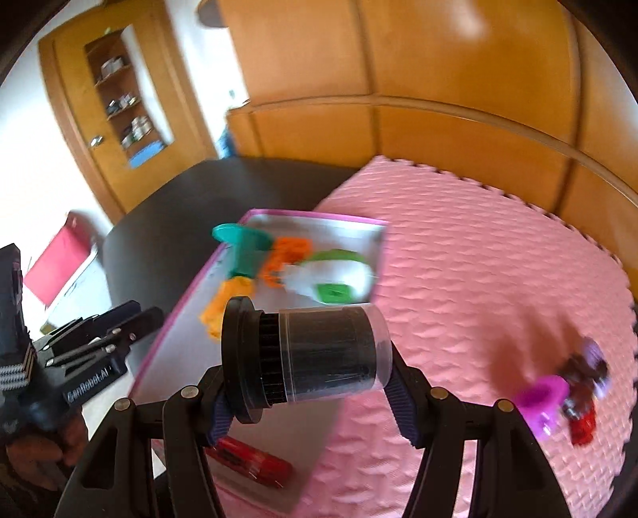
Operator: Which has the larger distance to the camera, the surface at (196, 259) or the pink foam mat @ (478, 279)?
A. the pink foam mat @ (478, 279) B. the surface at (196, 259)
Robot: B.
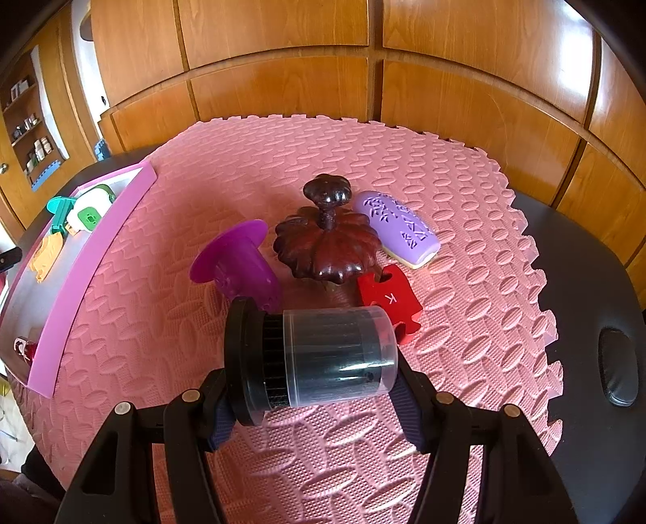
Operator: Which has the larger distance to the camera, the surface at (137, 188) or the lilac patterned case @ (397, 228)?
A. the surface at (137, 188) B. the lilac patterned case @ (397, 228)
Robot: A.
